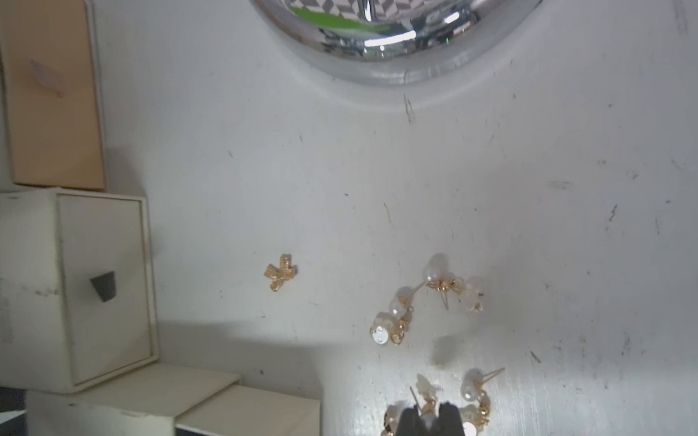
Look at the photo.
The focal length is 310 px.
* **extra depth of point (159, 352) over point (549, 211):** 6.5cm
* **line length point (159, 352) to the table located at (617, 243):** 21.7cm
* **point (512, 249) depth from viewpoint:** 11.5cm
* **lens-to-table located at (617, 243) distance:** 10.1cm
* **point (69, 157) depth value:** 17.3cm
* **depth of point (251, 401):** 14.3cm
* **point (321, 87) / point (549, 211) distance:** 10.8cm
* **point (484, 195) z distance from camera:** 12.0cm
